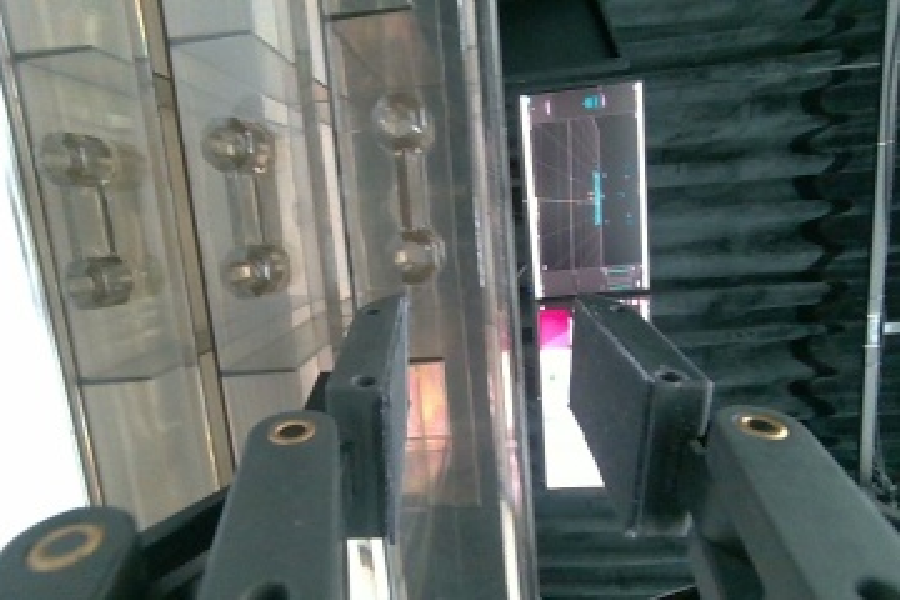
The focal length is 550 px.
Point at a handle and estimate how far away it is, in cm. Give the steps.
Position in the image: (403, 188)
Edge pixels: (399, 90), (423, 281)
Size in pixels = √((423 − 399)² + (281 − 90)²) = 193 px
Actual size ≈ 3.2 cm
Distance = focal length × actual size / size in pixels = 550 × 3.2 / 193 = 9.1 cm
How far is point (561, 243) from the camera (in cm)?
152.6
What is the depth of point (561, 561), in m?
2.18
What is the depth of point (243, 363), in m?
0.12
